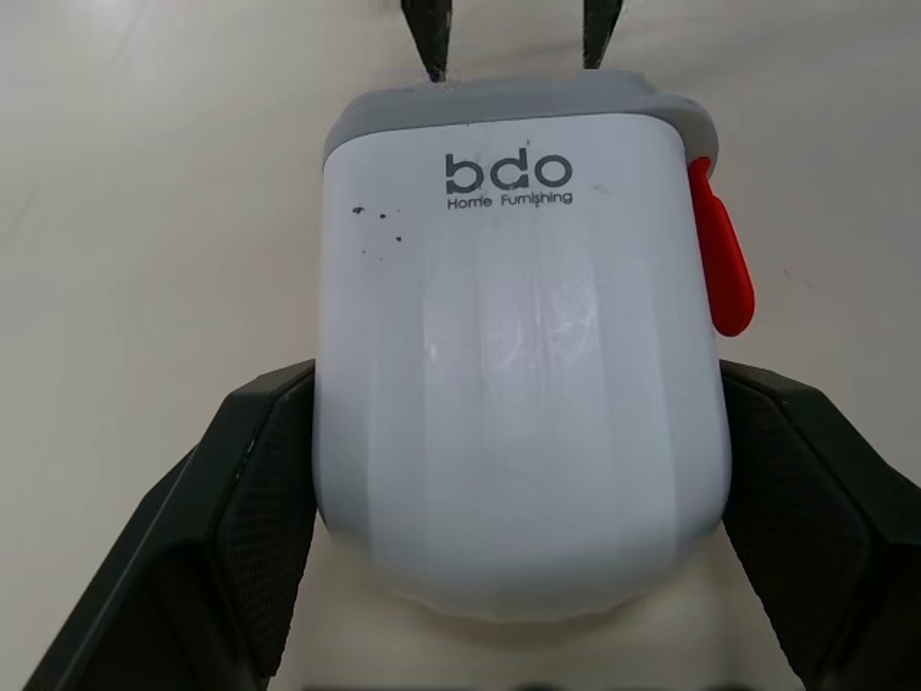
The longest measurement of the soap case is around 8 cm.
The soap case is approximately 6 cm in width.
